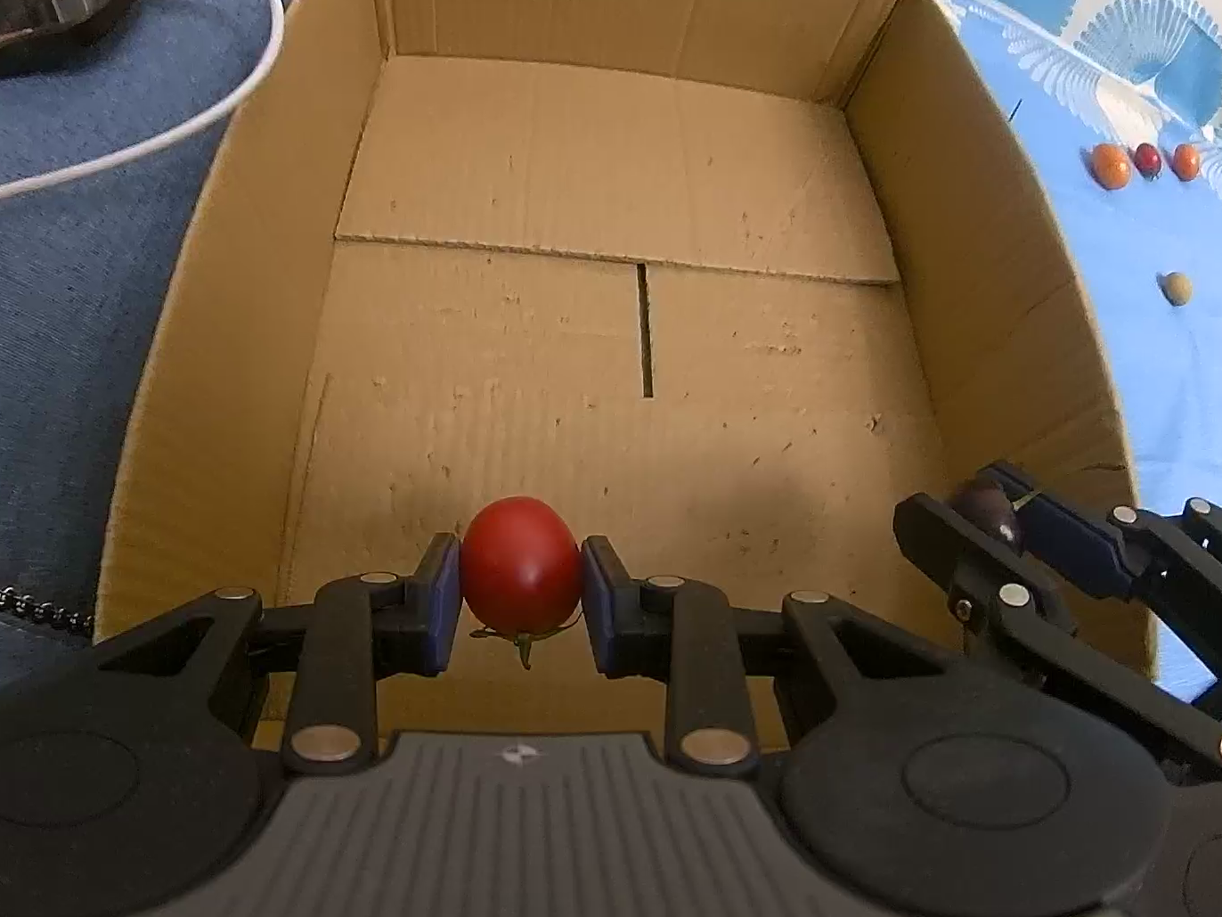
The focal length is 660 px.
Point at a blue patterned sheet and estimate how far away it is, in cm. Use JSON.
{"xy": [1034, 42], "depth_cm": 44.3}
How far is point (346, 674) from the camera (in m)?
0.073
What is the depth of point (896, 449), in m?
0.250
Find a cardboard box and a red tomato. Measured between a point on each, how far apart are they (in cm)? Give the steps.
Cardboard box: pixel (668, 227), depth ≈ 29.3 cm
Red tomato: pixel (520, 560), depth ≈ 13.4 cm
Offset in the image plane ≈ 12.8 cm
Depth offset = 29.3 − 13.4 = 15.9 cm
Total distance = √(offset in the image plane² + depth offset²) = √(12.8² + 15.9²) = 20.4 cm
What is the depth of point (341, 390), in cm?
25.1
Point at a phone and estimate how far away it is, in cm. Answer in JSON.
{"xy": [15, 14], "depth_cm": 14.0}
